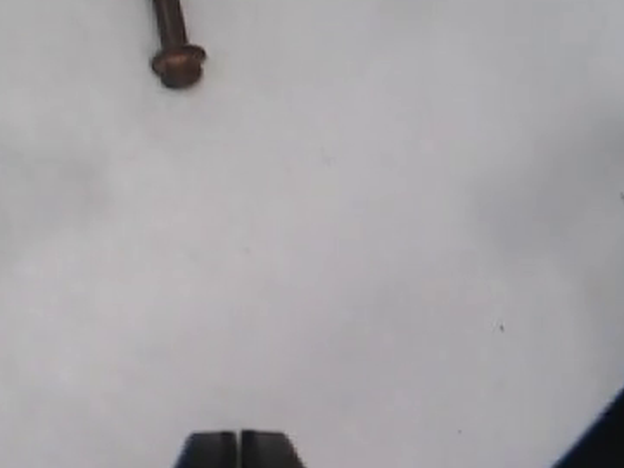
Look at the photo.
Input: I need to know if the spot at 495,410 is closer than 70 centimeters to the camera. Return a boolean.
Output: True
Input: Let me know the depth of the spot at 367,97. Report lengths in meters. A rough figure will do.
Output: Somewhere near 0.36 meters.
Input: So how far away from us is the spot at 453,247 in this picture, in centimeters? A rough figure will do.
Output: 37 centimeters from the camera.
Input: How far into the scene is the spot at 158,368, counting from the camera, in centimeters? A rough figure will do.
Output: It's 30 centimeters away.
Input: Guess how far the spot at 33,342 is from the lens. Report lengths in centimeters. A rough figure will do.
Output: Estimated at 28 centimeters.
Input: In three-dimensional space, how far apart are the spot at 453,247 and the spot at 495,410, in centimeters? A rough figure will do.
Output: I get 7 centimeters.
